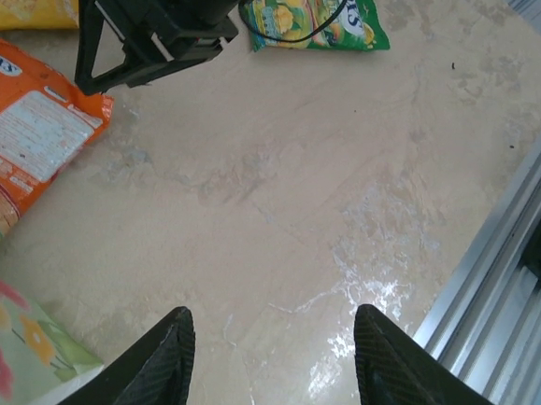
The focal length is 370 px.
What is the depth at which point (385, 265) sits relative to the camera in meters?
0.363

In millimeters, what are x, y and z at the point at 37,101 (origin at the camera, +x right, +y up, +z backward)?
(-192, 84, -295)

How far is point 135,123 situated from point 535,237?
45.9 cm

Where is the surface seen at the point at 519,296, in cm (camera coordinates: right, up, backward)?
(27.3, -10.3, -39.8)

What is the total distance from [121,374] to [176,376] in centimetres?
2.4

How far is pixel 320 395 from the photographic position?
1.020 feet

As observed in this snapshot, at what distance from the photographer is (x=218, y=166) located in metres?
0.346

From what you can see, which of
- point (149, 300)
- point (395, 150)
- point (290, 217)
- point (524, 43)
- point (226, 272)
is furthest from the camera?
point (524, 43)

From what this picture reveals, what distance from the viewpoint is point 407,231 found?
0.381 metres

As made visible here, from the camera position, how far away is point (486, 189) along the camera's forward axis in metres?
0.427

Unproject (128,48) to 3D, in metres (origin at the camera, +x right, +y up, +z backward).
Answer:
(-0.091, 0.099, -0.229)

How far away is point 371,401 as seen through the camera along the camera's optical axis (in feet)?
0.279

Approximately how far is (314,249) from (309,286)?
0.034 m

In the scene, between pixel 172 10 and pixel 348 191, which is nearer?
pixel 172 10

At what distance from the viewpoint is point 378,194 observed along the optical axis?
385mm

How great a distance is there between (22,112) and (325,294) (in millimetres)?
299

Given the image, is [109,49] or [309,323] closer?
[309,323]

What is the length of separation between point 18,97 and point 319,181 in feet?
0.897

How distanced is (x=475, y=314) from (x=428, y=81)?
0.279 meters

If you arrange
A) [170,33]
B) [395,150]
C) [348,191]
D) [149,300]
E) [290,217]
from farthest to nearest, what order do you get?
[395,150], [348,191], [290,217], [149,300], [170,33]

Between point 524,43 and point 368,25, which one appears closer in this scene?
point 368,25

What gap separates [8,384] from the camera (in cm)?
14.0

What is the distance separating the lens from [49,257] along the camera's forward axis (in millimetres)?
286
